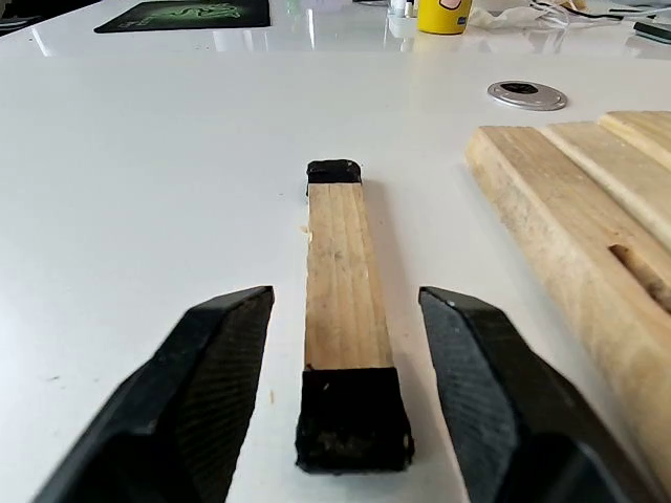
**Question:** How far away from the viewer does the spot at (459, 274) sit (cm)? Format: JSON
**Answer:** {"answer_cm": 12.3}

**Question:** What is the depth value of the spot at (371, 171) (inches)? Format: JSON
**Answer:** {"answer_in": 6.9}

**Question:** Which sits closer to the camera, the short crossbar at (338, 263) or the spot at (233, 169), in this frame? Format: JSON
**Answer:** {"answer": "short crossbar at (338, 263)"}

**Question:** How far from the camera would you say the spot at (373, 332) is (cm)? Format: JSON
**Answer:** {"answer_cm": 10.0}

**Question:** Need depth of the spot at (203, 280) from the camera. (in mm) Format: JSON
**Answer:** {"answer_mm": 123}

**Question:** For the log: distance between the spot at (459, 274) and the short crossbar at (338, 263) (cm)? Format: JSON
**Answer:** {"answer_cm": 4.8}

